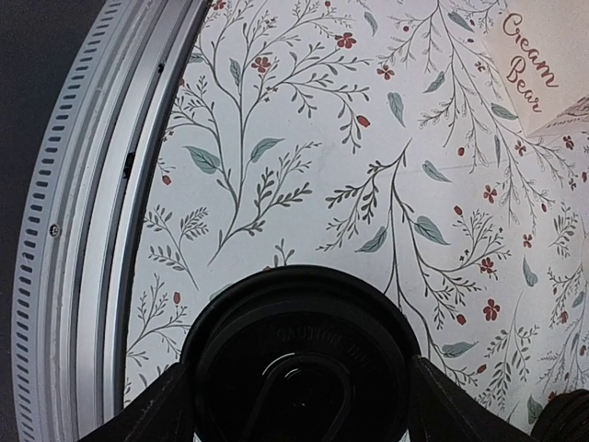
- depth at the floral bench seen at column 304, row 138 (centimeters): 22.7
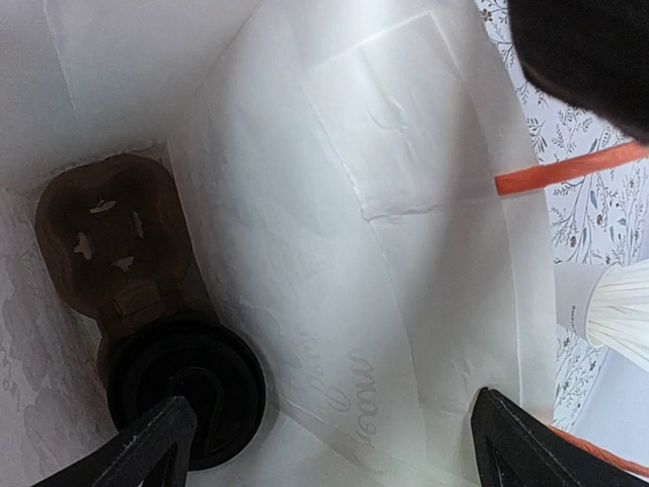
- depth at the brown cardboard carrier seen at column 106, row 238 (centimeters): 20.7
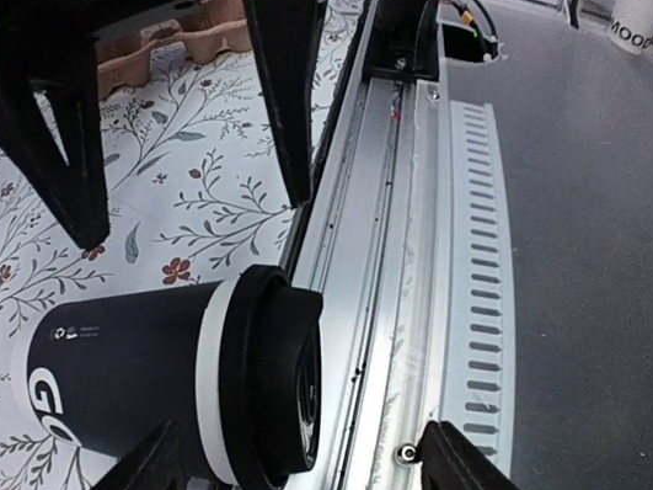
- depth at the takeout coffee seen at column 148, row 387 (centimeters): 12.1
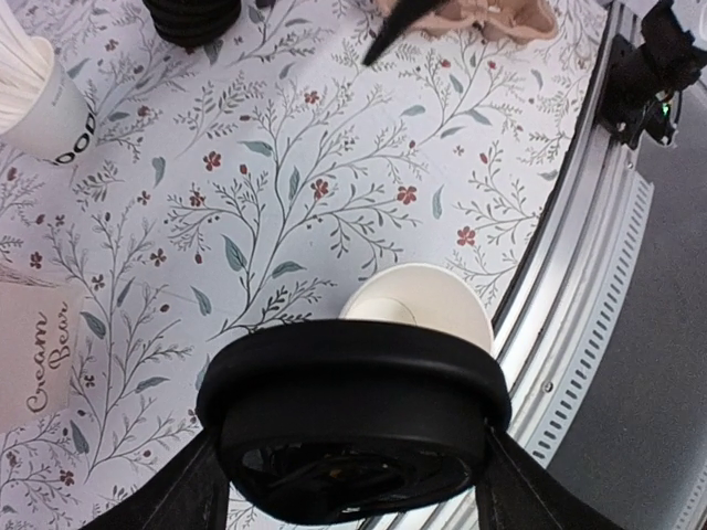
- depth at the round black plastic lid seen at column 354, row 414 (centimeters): 6.8
